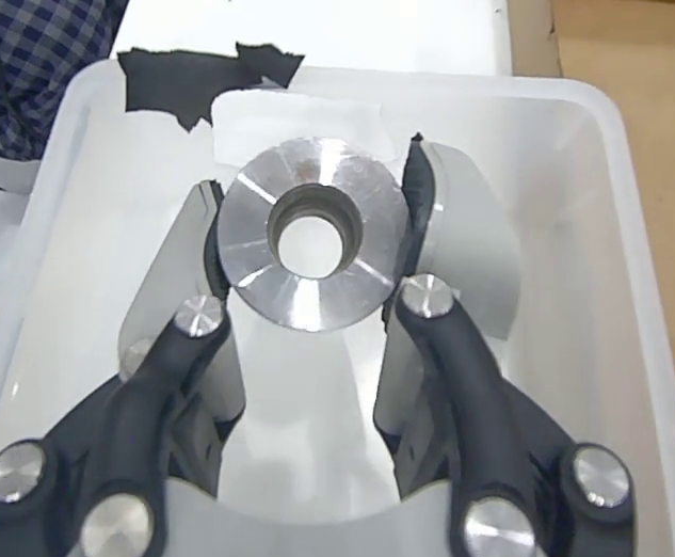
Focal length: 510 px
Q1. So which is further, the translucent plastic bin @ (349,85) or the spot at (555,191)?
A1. The spot at (555,191)

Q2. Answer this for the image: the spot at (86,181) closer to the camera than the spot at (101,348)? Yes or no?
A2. Yes

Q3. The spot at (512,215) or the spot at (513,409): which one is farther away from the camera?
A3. The spot at (512,215)

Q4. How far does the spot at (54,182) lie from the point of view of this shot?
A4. Approximately 162 millimeters

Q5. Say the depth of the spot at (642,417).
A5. Approximately 147 millimeters

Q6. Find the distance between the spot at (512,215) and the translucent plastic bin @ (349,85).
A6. Approximately 114 millimeters

